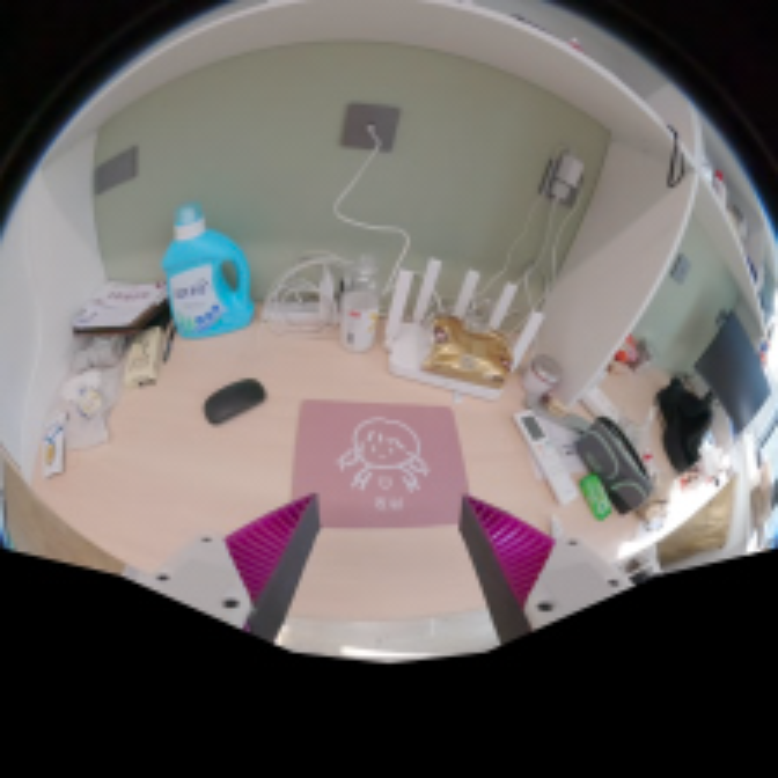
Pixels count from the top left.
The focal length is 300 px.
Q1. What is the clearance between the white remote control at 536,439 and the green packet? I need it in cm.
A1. 2.8 centimetres

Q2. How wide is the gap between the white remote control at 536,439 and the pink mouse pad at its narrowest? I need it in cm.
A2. 11.6 centimetres

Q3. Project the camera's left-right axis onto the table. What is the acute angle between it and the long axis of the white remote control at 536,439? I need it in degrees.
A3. 72°

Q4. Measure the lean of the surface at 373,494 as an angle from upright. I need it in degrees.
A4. 90°

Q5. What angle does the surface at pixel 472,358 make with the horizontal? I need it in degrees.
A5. 50°

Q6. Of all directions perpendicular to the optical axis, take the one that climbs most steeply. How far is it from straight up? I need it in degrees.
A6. 49°

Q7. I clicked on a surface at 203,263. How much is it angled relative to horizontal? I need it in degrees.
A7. 89°

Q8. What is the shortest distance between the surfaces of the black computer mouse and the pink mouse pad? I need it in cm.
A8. 6.2 centimetres

